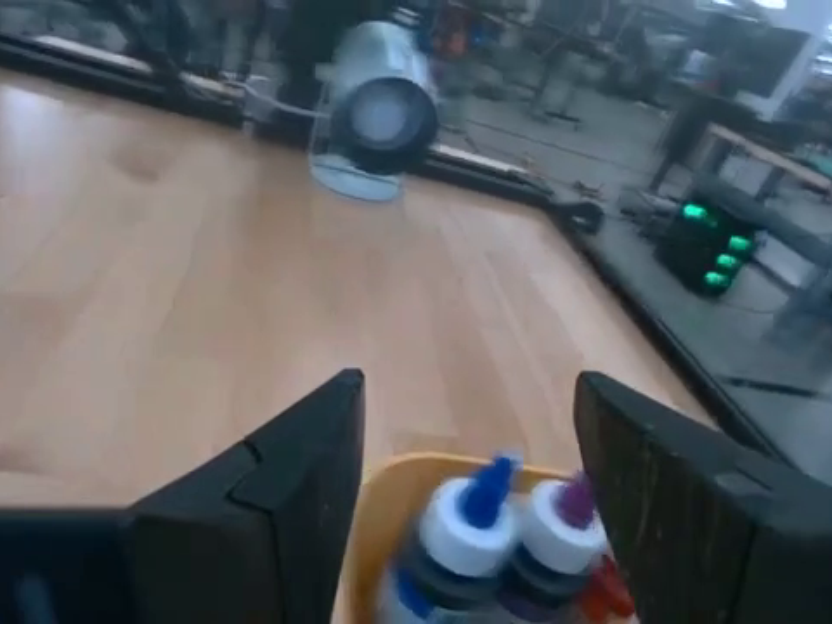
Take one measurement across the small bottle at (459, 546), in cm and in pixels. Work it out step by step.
Real span: about 3.0 cm
Opposite edges: (414, 529), (504, 563)
Span in the image = sqrt((504 - 414)^2 + (563 - 529)^2) = 96 px
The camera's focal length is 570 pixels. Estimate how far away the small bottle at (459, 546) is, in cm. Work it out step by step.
Distance from the camera = focal length * real span / span in the image = 570 * 3.0 / 96 = 17.8 cm
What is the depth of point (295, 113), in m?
0.718
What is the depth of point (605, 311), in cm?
59.7
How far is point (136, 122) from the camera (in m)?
0.620
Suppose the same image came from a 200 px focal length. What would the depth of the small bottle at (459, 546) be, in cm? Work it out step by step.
Distance from the camera = focal length * real span / span in the image = 200 * 3.0 / 96 = 6.2 cm
